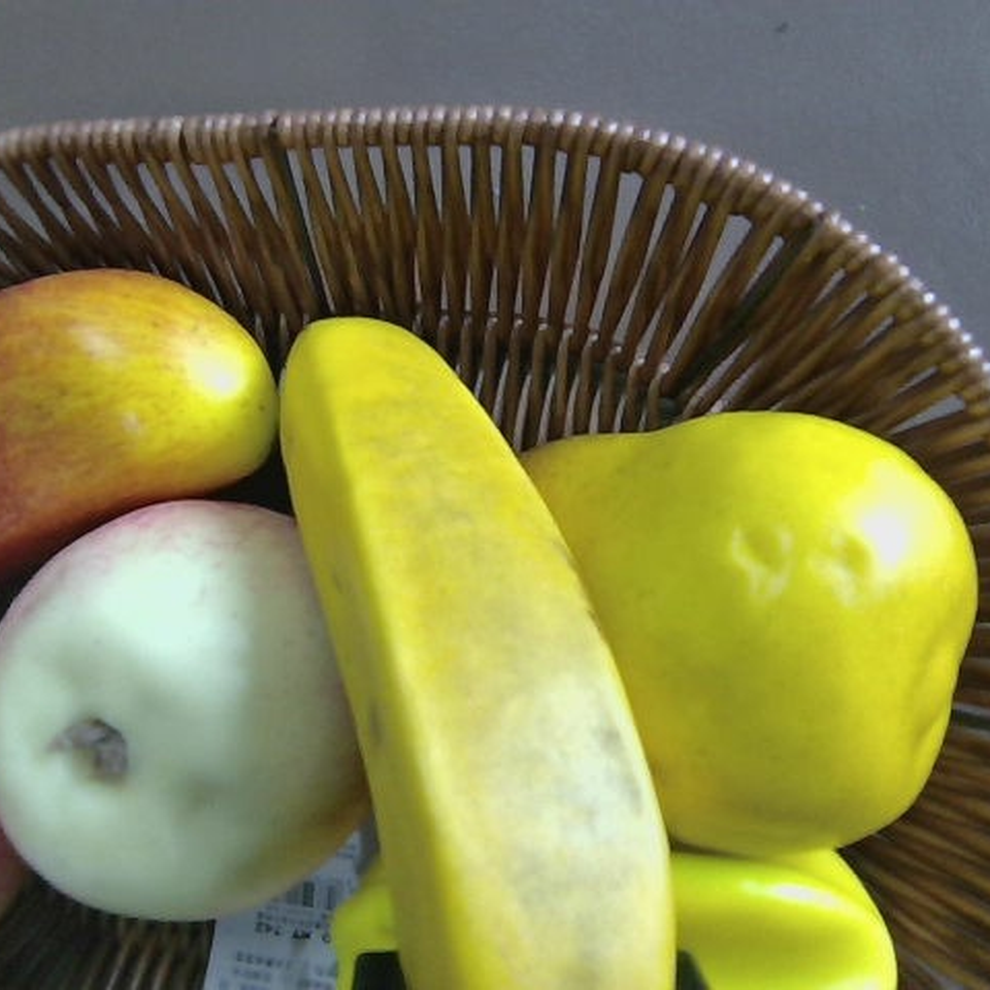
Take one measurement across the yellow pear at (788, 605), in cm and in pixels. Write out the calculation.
Real span ≈ 7.1 cm
Opposite edges: (715, 417), (876, 830)
Span in pixels = √((876 − 715)² + (830 − 417)²) = 443 px
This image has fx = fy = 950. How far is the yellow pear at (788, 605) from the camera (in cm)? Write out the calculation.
Depth = focal length × real span / span in pixels = 950 × 7.1 / 443 = 15.2 cm
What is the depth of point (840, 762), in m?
0.143
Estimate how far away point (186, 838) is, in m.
0.163
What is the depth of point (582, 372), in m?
0.215
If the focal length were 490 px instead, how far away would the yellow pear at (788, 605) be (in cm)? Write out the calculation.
Depth = focal length × real span / span in pixels = 490 × 7.1 / 443 = 7.9 cm
